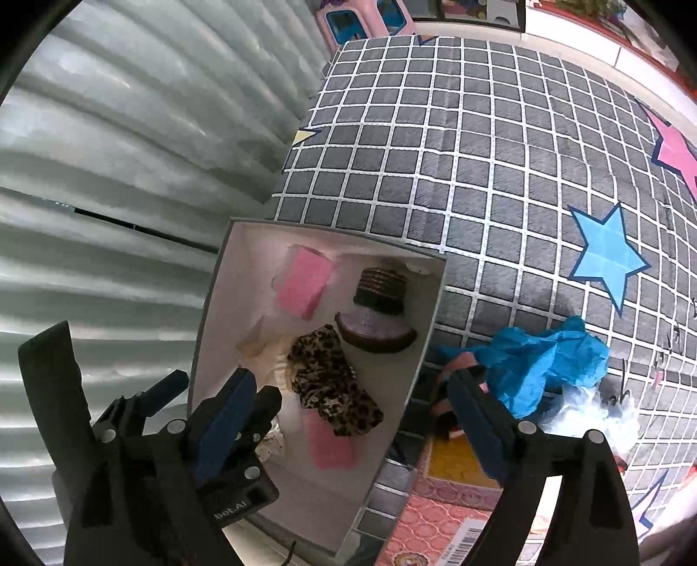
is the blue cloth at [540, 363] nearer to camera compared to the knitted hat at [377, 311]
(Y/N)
Y
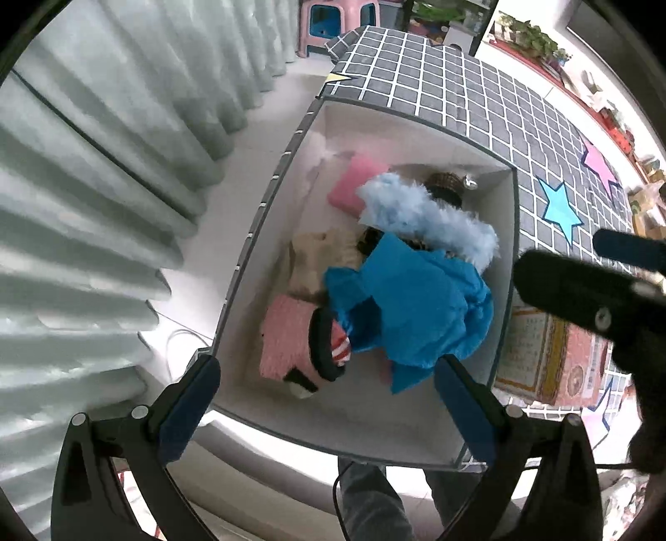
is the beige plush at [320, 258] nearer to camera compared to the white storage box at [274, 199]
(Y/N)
N
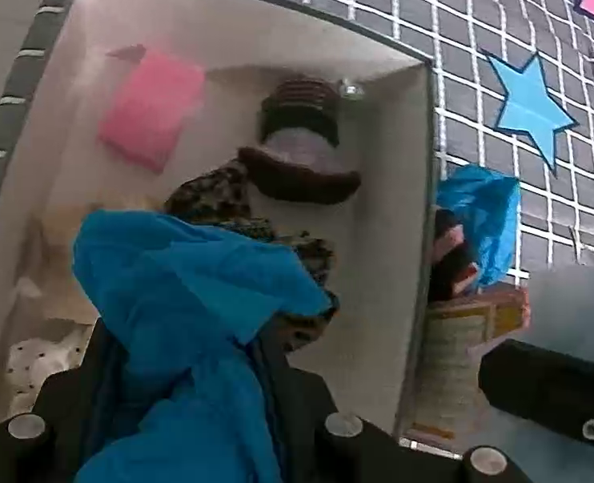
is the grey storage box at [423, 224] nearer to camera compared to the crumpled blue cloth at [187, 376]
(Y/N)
N
